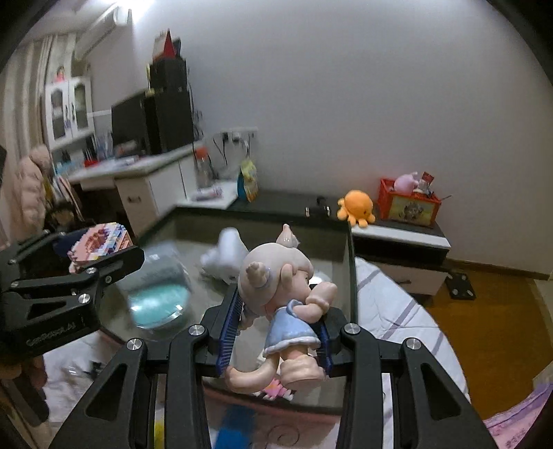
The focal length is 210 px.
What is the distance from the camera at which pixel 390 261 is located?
2.872ft

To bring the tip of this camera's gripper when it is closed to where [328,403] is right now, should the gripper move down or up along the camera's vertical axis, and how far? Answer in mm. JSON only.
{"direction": "down", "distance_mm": 99}

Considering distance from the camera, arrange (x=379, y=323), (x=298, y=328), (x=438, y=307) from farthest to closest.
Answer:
(x=438, y=307), (x=379, y=323), (x=298, y=328)

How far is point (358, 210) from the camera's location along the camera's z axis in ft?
3.023

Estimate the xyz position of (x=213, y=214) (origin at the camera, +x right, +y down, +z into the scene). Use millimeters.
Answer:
(-92, -34, 320)

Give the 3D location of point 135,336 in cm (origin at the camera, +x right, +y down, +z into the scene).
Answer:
(-15.2, 11.0, 18.2)

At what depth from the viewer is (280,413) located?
11.7cm

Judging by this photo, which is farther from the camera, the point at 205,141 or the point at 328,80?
the point at 205,141

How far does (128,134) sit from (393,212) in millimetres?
1802

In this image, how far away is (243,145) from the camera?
3.919 feet

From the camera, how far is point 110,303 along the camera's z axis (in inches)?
7.91

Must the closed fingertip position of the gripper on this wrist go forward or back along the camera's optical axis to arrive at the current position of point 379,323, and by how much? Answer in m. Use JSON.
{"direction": "forward", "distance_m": 0.068}

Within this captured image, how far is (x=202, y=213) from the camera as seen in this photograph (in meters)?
0.324

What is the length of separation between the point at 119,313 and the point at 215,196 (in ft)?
3.283

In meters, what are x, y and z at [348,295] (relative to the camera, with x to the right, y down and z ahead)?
(0.074, 0.057, 0.195)

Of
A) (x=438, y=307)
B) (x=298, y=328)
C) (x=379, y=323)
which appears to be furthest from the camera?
(x=438, y=307)

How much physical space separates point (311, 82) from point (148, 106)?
0.885m

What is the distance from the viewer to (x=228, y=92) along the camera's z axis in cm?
104.1

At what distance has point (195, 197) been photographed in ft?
3.854

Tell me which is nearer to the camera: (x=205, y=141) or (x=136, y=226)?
(x=136, y=226)

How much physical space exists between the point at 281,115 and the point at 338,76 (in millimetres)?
400

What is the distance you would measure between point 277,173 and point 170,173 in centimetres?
62.7

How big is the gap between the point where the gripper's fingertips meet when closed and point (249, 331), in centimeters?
9.4

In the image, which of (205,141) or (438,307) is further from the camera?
(205,141)

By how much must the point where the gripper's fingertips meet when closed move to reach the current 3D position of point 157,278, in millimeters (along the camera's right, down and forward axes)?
(-131, 11, 85)

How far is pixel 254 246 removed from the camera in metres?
0.321

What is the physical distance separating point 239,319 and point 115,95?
2.180 metres
